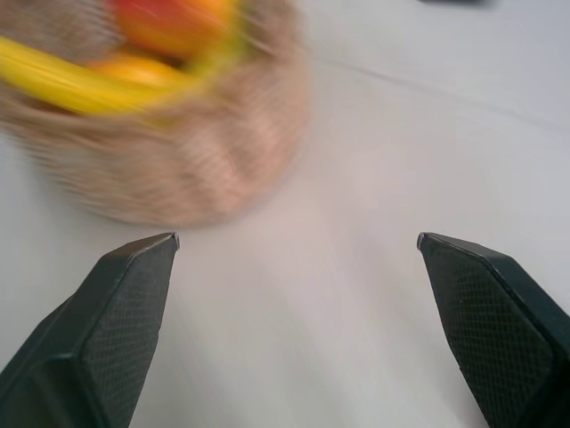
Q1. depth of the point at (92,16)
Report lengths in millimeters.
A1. 284

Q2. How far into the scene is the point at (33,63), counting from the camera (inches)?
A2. 7.4

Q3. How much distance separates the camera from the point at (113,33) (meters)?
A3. 0.304

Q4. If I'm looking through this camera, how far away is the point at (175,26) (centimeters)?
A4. 23.4

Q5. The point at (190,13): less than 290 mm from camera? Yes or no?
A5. Yes

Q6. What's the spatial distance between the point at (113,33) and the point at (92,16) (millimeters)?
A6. 21

